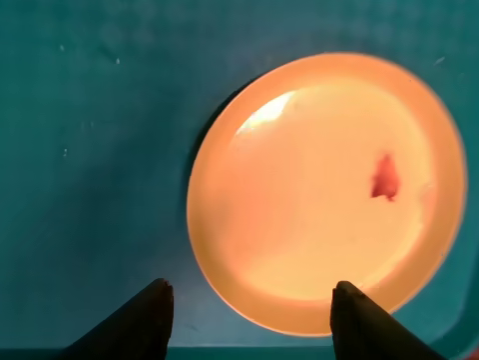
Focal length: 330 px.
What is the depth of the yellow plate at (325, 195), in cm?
23.1
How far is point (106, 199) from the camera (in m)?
0.21
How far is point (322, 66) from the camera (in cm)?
20.5
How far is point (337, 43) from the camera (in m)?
0.21
